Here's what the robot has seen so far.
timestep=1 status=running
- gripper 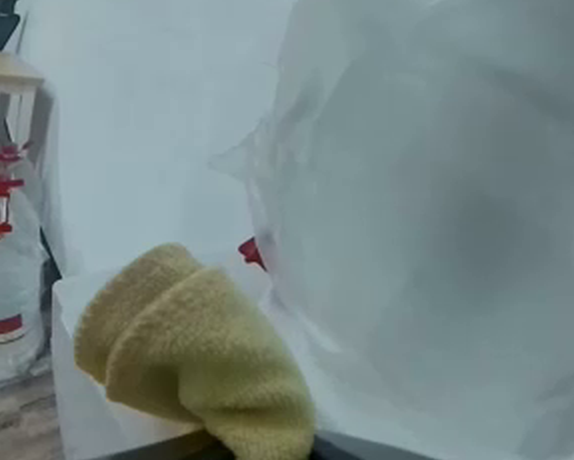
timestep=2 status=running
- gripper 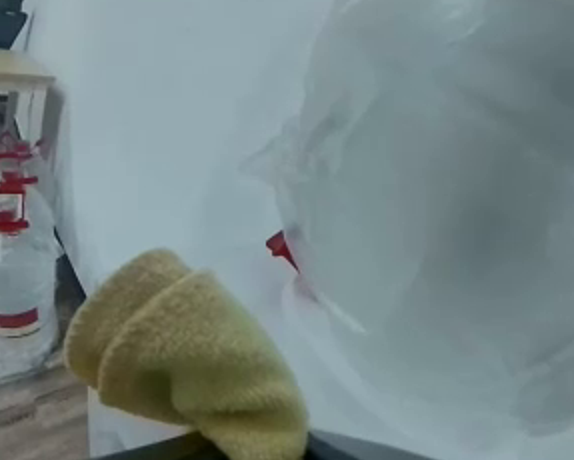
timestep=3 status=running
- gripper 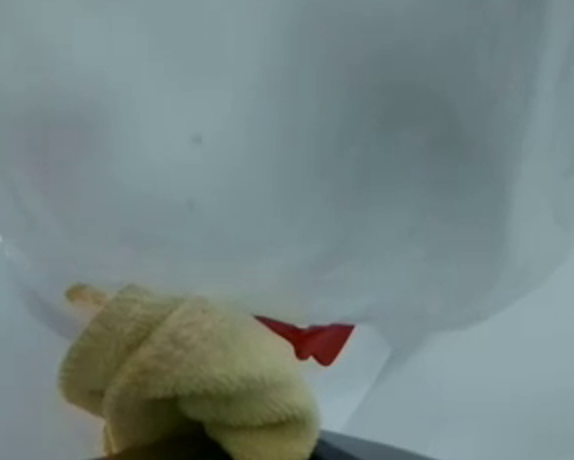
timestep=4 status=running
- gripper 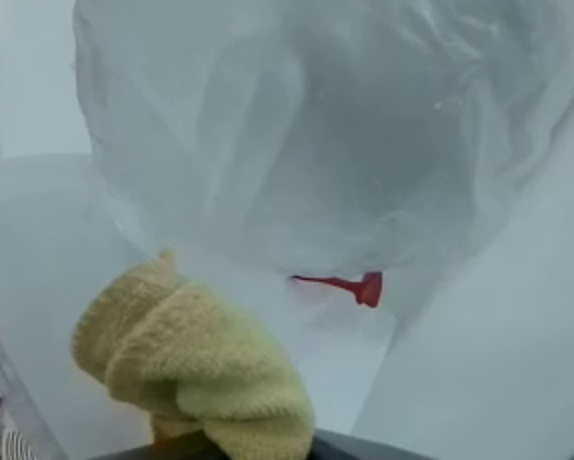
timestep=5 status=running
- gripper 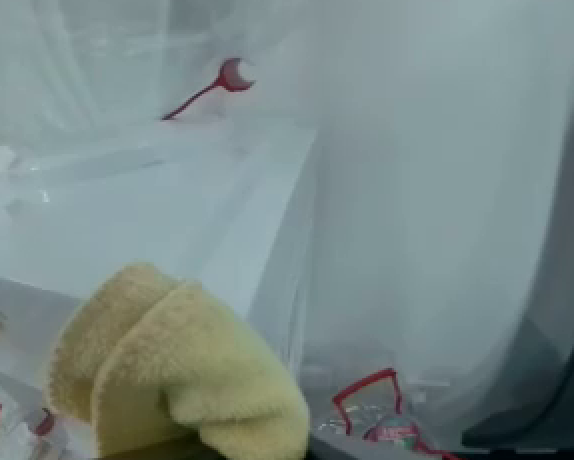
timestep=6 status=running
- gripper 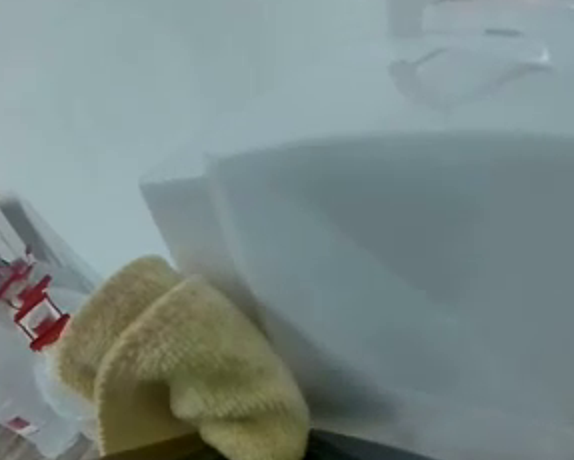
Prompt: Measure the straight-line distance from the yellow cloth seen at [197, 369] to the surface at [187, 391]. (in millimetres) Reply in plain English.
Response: Looks like 7 mm.

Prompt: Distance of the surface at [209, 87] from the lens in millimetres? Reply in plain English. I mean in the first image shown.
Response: About 462 mm.

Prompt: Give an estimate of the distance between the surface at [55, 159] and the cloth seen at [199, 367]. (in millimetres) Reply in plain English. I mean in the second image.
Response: My estimate is 1432 mm.

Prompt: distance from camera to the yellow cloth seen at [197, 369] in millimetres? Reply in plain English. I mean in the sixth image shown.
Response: Roughly 73 mm.

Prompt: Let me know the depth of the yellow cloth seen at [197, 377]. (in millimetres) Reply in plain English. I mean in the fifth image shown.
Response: Roughly 73 mm.

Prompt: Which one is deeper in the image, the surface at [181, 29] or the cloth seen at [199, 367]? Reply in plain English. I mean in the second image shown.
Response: I think the surface at [181, 29].

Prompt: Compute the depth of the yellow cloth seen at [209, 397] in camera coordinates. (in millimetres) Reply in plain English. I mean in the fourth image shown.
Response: About 76 mm from the camera.

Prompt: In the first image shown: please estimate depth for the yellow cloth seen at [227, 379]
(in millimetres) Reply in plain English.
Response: The camera is 78 mm from the yellow cloth seen at [227, 379].

